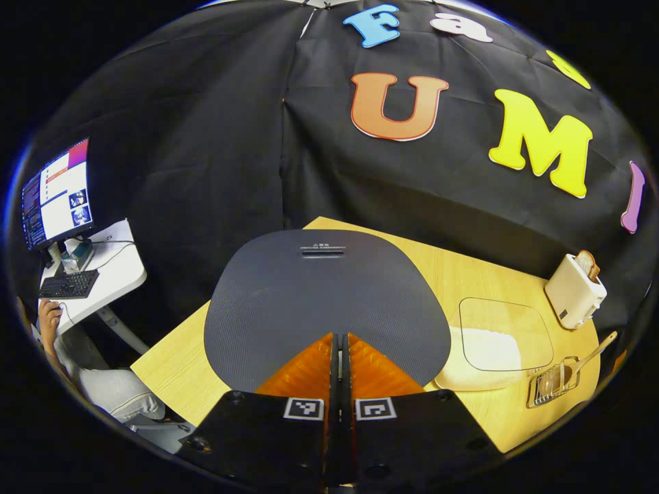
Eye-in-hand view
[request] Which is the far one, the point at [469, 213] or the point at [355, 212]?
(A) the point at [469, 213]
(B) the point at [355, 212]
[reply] B
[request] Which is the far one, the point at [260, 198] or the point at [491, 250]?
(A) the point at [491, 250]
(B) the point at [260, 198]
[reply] B
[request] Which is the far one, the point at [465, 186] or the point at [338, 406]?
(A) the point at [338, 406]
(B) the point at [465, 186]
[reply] B
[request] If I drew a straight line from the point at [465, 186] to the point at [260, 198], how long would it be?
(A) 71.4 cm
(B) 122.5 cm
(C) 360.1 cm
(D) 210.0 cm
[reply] A
